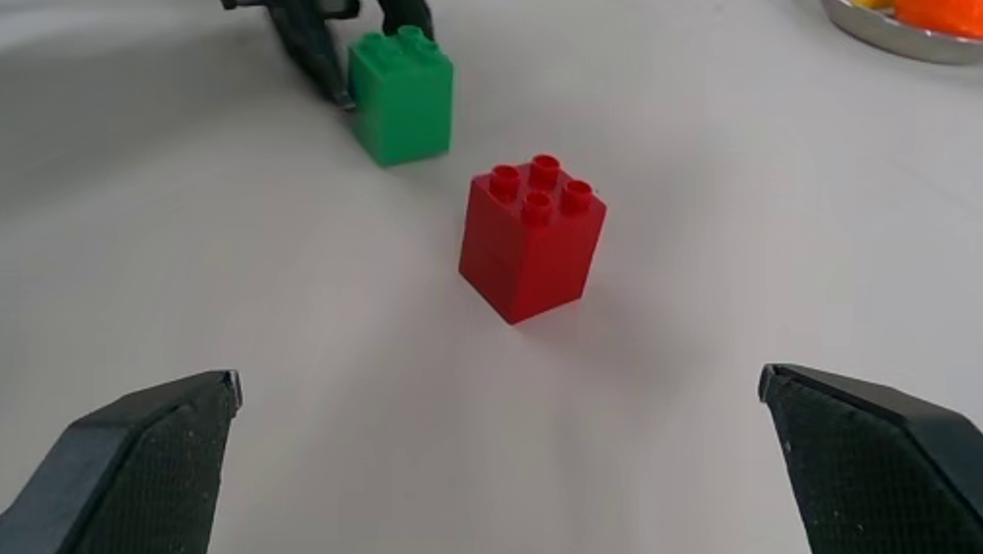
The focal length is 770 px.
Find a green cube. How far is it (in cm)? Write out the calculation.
Position in the image: (399, 72)
Edge pixels: (401, 28), (401, 162)
Size in pixels = 162 - 28 = 134 px
True size ≈ 5.0 cm
Distance = focal length · true size / size in pixels = 770 · 5.0 / 134 = 28.7 cm
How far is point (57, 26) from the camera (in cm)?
35.5
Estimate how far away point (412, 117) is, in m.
0.294
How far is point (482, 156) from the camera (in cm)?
31.8
